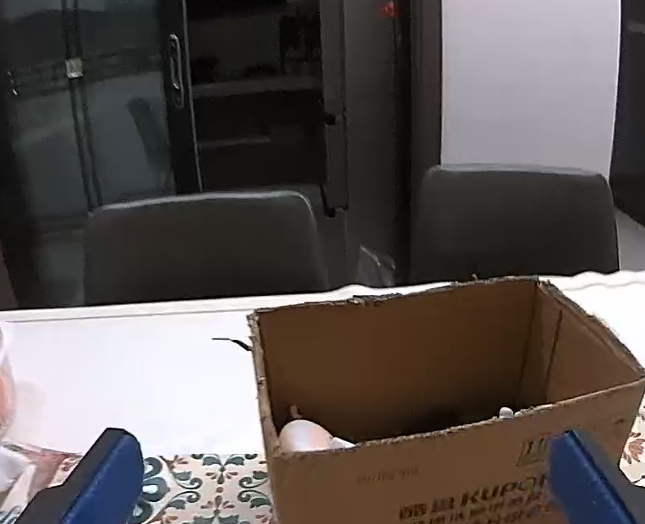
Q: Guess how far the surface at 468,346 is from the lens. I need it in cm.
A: 40
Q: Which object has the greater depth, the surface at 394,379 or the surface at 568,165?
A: surface at 568,165
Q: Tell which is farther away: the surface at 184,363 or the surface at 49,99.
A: surface at 49,99
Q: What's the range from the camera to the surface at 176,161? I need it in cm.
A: 151
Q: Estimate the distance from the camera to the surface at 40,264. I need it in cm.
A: 165
